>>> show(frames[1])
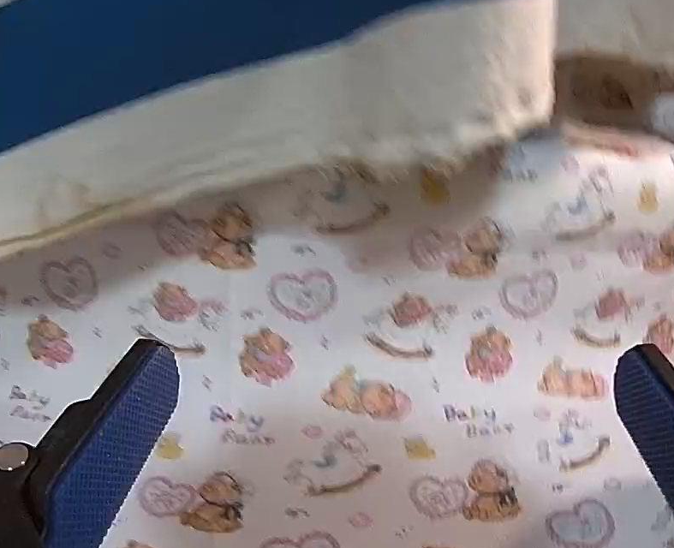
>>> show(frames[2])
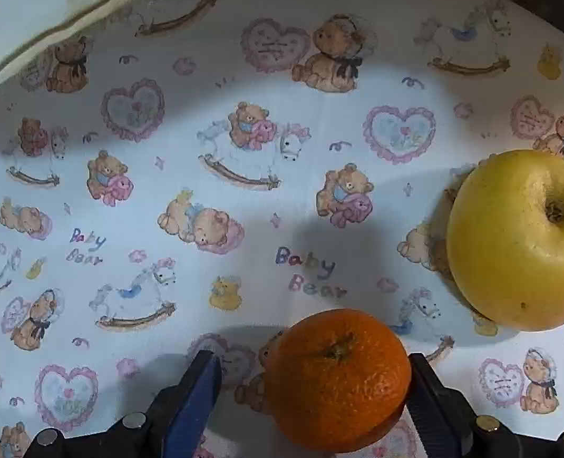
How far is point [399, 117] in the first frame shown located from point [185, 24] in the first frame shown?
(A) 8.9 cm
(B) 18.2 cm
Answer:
(A)
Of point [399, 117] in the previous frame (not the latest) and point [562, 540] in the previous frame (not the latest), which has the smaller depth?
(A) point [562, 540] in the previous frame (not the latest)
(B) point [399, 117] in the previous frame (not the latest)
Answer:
(B)
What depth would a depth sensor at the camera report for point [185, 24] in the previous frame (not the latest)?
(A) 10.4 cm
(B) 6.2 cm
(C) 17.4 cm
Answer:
(C)
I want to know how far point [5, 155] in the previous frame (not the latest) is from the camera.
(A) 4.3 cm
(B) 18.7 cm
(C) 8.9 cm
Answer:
(B)
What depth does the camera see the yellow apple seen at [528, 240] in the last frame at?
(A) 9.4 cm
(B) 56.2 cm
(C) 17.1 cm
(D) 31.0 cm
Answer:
(A)
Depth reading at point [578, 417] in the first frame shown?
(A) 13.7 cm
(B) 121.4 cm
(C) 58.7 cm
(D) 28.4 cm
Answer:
(D)
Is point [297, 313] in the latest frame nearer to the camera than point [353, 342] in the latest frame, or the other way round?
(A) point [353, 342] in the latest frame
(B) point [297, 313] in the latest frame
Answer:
(A)
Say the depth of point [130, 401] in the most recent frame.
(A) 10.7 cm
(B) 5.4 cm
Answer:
(A)
